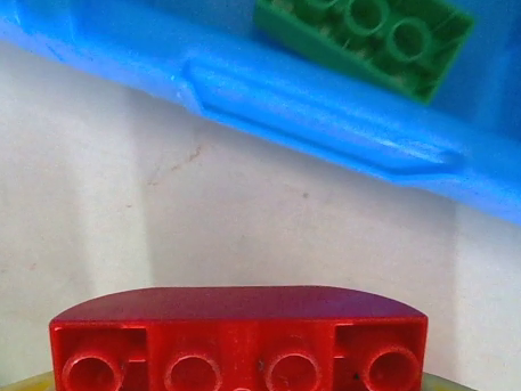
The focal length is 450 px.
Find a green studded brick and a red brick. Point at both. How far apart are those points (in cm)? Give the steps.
Green studded brick: pixel (365, 25), depth ≈ 14.3 cm
Red brick: pixel (239, 385), depth ≈ 7.3 cm
Gap across the image ≈ 10.1 cm
Depth gap = 14.3 - 7.3 = 7.0 cm
Distance = sqrt(gap across the image^2 + depth gap^2) = sqrt(10.1^2 + 7.0^2) = 12.3 cm
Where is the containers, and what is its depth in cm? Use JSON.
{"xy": [328, 121], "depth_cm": 11.4}
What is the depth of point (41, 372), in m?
0.166
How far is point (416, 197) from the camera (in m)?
0.170
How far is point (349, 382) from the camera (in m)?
0.077
